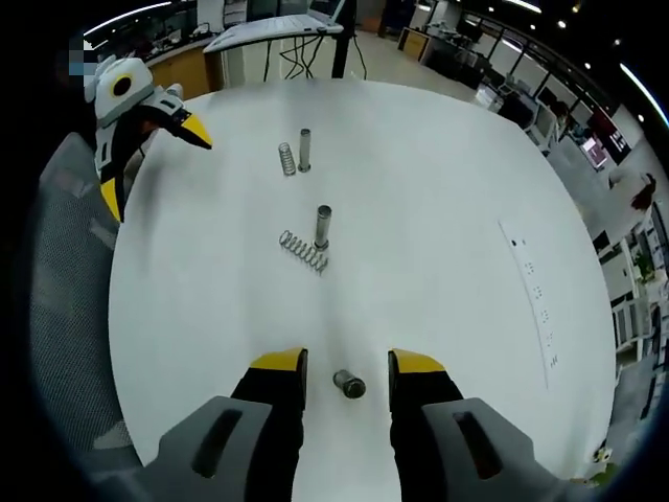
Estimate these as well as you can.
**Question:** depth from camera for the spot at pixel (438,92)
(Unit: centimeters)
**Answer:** 245.0 centimeters

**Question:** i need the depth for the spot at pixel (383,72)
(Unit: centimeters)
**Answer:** 241.2 centimeters

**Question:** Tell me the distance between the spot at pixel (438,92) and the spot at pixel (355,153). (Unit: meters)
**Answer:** 3.468 meters

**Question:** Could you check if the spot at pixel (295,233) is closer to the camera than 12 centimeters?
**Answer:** no

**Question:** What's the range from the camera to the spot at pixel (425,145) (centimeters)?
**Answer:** 33.2 centimeters

